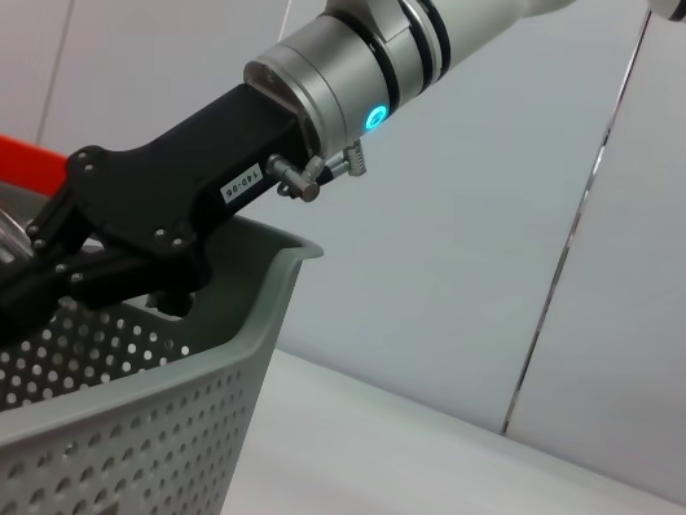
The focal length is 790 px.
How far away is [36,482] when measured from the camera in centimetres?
19.7

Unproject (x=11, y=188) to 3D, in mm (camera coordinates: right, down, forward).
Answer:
(-179, -37, 430)

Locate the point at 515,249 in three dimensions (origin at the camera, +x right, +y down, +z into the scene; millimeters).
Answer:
(185, -9, 845)

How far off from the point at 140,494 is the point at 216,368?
0.154ft

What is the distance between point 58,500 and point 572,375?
699mm

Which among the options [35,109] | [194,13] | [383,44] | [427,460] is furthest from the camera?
[194,13]

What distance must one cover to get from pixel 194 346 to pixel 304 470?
0.230 meters

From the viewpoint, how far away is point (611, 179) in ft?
2.669

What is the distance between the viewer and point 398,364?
889mm

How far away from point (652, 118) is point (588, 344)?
0.240 m

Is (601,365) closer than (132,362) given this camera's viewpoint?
No

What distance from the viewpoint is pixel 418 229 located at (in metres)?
0.878

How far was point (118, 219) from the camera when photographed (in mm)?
328

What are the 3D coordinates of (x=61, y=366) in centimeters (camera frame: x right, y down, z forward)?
(-15.0, 5.9, 42.4)

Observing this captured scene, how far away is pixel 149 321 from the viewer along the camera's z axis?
16.23 inches

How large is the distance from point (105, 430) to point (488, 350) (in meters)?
0.678

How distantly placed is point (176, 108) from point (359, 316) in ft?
0.997

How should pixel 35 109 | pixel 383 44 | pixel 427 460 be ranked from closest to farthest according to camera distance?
pixel 383 44 → pixel 35 109 → pixel 427 460

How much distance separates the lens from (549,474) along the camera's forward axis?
76.4cm

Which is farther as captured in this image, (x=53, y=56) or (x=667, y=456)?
(x=667, y=456)

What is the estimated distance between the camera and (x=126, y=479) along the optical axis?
0.799 ft

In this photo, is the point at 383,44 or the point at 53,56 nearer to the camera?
the point at 383,44

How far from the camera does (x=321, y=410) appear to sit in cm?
74.5
